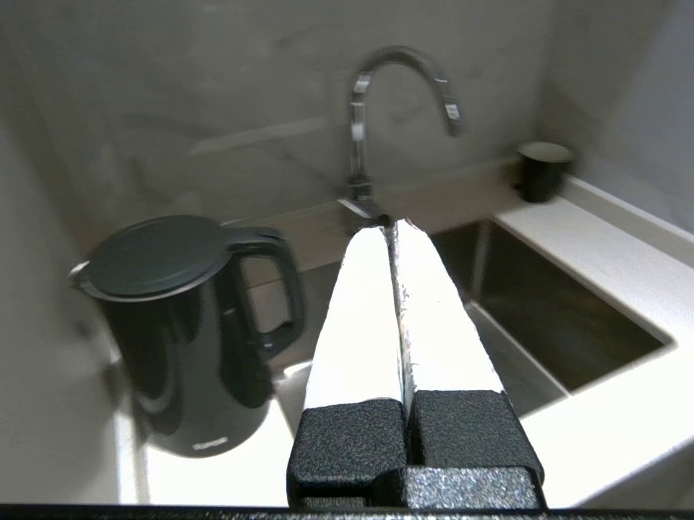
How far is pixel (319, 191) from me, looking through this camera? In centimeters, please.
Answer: 83.5
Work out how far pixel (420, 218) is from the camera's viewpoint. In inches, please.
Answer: 34.7
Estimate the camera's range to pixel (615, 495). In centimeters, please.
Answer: 47.3
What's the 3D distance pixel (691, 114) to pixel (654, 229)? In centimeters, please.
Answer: 18.4
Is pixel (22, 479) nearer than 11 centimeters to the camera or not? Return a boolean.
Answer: False
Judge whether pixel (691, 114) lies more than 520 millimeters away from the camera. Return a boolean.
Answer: True
